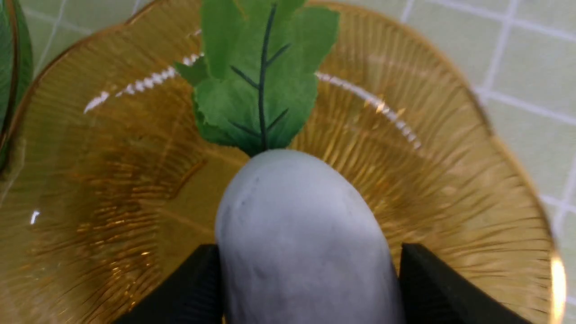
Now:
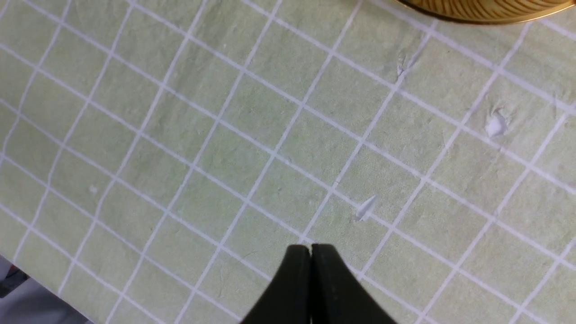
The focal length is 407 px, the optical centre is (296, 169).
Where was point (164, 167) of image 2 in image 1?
out of view
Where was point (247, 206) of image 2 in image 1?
out of view
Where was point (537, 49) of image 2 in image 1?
out of view
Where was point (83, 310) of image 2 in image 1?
out of view
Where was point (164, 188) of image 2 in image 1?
out of view
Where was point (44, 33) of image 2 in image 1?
out of view
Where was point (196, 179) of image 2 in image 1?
out of view
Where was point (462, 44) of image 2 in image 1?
out of view
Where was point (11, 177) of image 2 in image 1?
out of view
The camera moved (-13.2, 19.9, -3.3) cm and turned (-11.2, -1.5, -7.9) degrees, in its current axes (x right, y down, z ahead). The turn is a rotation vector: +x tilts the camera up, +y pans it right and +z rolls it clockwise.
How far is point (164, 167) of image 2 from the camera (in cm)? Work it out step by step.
Same point in image 1: out of view, so can't triangulate
Depth ≈ 30.5 cm
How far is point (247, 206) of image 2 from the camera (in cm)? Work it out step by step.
Same point in image 1: out of view, so can't triangulate
Depth ≈ 29.6 cm
